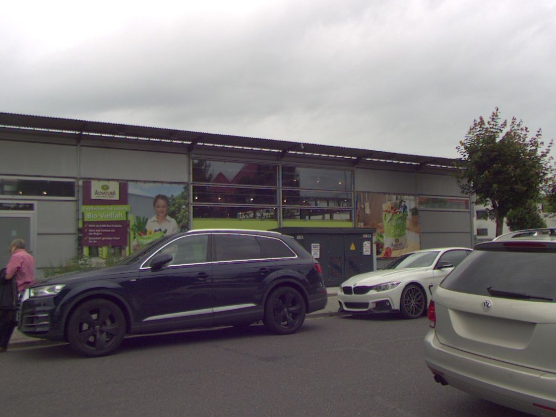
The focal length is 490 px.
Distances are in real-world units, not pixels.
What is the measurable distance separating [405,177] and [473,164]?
313 centimetres

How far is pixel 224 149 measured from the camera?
18.1 metres

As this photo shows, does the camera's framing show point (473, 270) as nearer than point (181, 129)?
Yes

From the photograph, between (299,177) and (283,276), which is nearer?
(283,276)

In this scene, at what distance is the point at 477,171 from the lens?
19.8 meters

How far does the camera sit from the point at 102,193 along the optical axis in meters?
15.6

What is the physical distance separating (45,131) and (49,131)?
0.11 metres

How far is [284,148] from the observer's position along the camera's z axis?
19.1m

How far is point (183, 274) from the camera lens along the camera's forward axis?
7.14m

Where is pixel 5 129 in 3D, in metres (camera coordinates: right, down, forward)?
(-8.15, -2.28, 14.27)

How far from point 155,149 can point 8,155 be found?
455 cm

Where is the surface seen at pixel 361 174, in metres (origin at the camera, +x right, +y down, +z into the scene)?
(3.62, -1.40, 21.49)

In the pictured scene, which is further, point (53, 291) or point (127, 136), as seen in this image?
point (127, 136)

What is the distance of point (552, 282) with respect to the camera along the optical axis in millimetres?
2963

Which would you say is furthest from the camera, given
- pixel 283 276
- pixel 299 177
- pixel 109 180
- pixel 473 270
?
pixel 299 177

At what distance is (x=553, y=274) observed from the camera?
10.1 feet

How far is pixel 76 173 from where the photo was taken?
49.6ft

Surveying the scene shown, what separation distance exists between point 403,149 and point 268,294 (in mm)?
14415

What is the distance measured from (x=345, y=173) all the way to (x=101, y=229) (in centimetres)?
1064

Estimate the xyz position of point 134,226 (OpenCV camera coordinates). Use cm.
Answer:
(-481, 59, 1607)

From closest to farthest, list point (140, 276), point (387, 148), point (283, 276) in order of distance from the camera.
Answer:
point (140, 276)
point (283, 276)
point (387, 148)

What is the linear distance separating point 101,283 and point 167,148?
10907 mm

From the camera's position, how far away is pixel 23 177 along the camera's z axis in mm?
14458
